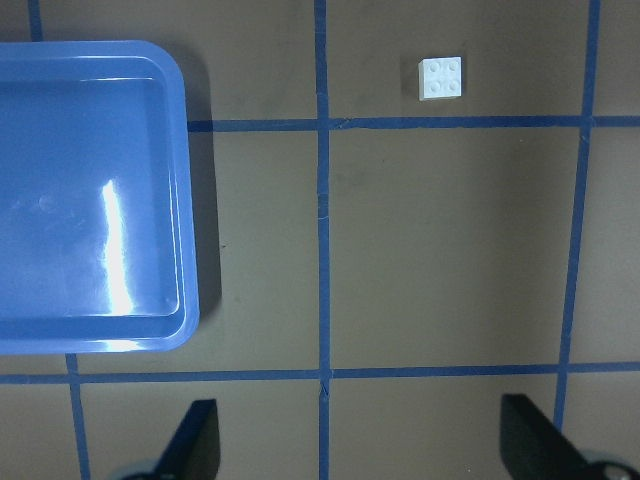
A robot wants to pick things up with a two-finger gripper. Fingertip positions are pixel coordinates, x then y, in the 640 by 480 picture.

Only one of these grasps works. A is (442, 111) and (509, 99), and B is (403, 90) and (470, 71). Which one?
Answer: B

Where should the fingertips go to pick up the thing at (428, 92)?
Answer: [[406, 81], [467, 78]]

